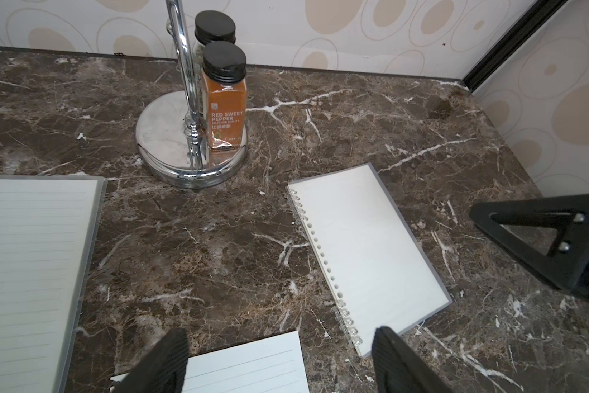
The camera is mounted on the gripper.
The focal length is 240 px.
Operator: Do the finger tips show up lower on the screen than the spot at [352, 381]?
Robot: No.
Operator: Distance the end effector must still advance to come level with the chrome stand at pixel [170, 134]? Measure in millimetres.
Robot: That'd be 251 mm.
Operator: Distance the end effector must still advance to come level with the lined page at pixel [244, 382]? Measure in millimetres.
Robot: That'd be 72 mm.
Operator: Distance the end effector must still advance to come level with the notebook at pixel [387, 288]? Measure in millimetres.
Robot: That'd be 162 mm.
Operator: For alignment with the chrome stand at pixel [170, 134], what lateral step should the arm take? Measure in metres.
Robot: 0.138 m left.
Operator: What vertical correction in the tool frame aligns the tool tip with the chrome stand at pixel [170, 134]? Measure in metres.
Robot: Go 0.024 m up.
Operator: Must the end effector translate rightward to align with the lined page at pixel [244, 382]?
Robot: no
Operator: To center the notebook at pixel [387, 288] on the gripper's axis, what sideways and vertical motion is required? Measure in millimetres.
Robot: It's 136 mm right and 134 mm down.
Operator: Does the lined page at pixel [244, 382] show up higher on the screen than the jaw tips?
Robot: No.
